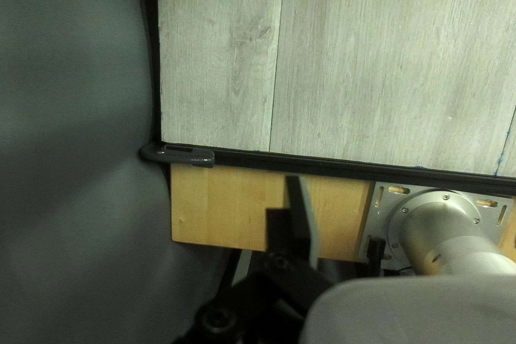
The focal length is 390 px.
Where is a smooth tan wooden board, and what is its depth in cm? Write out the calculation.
Position in the image: (218, 34)
Edge pixels: (161, 75), (274, 75)
Size in pixels = 274 - 161 = 113 px
Real size ~ 15.4 cm
Depth = focal length * real size / size in pixels = 390 * 15.4 / 113 = 53.2 cm
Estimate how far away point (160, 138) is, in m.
0.557
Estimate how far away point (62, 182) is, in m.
0.361
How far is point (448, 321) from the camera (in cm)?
7.2
